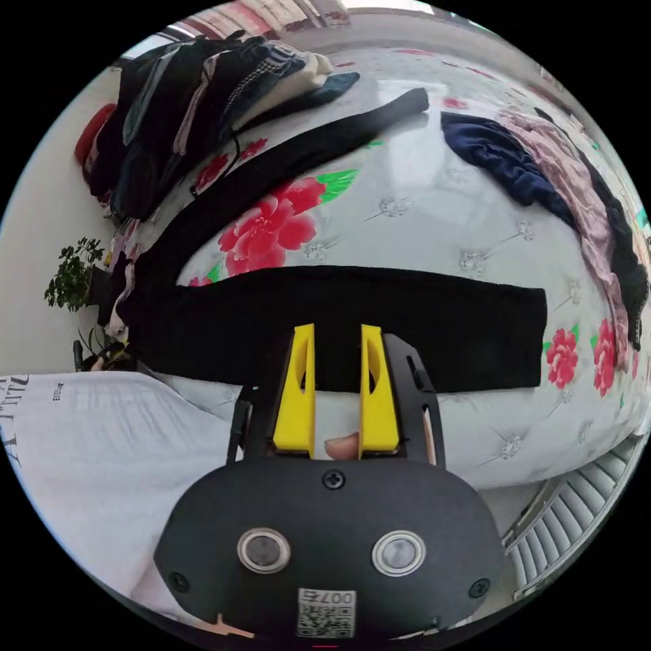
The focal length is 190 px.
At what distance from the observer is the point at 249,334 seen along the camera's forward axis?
0.271 m

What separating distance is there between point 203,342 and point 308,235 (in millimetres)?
256

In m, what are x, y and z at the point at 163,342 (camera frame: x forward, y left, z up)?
(0.339, 0.367, -0.026)

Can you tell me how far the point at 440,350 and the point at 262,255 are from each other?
28.2cm

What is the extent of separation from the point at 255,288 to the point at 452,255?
0.908 feet

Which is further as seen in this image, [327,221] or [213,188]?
[213,188]

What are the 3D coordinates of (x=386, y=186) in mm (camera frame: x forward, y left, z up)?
(219, -88, 207)

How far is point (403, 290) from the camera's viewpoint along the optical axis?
0.211 meters

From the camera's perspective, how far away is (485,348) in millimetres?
175

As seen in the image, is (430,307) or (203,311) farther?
(203,311)

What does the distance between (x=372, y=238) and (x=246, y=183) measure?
29.4cm

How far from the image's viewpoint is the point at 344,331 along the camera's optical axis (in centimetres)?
22.8

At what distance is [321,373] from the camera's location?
231 mm

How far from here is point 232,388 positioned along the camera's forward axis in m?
0.276

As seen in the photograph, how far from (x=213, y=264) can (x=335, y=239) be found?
241 mm

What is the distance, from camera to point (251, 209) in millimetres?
296

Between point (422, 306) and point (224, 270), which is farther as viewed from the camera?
point (224, 270)

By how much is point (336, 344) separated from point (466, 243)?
21.1cm

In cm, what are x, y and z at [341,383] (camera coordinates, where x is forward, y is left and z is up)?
(22.5, -1.9, -6.4)

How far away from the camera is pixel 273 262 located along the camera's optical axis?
0.268 meters

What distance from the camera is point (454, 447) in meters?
0.175
